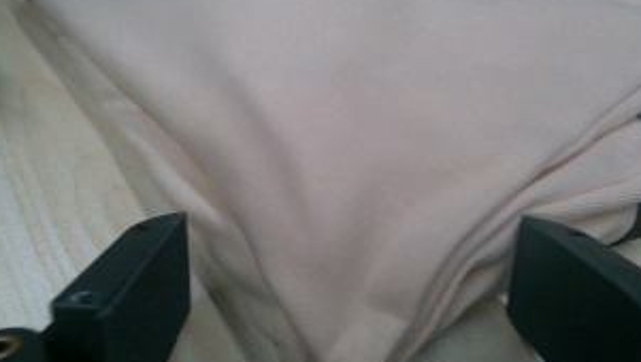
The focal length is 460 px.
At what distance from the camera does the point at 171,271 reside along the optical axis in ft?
0.258

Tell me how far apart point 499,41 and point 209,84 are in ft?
0.239

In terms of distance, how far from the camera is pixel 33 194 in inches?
4.56

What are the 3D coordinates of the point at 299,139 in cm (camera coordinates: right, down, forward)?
(-0.5, -0.9, 10.5)

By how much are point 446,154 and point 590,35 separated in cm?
5.1

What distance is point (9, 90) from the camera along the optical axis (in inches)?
5.34

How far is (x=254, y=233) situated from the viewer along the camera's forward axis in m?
0.093

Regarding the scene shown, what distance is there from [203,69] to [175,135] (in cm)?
2.0

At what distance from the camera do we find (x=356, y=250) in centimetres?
9.2

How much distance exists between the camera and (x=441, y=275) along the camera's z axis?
0.091 meters

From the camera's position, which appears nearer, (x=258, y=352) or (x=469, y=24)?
(x=258, y=352)

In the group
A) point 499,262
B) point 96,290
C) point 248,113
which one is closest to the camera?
point 96,290

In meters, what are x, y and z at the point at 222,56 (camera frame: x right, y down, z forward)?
(-0.026, -0.032, 0.122)

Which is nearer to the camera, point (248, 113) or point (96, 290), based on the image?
point (96, 290)

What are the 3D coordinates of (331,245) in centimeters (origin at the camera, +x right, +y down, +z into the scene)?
(0.2, 1.3, 9.1)

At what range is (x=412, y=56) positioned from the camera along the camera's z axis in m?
0.113

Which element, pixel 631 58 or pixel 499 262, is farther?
pixel 631 58

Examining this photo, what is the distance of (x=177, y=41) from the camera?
12.6 centimetres

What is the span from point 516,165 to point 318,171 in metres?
0.040

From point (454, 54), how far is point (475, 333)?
0.214ft

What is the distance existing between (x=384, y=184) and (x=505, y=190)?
0.024 metres

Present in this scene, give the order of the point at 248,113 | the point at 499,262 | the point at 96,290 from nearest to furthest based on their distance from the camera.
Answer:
the point at 96,290
the point at 499,262
the point at 248,113

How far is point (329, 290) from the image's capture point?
8.9 cm
